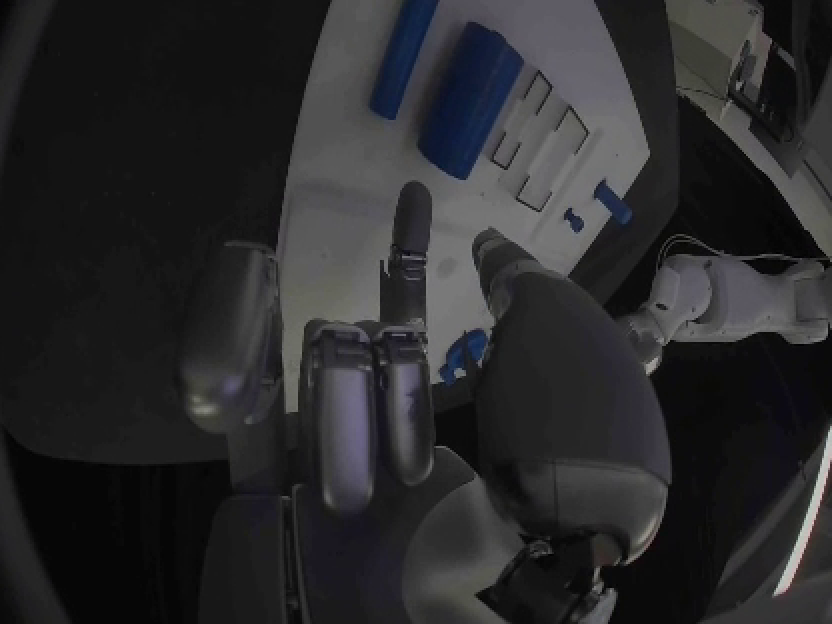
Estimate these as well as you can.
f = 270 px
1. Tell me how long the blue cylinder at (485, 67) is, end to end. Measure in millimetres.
60
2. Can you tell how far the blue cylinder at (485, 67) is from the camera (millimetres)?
106
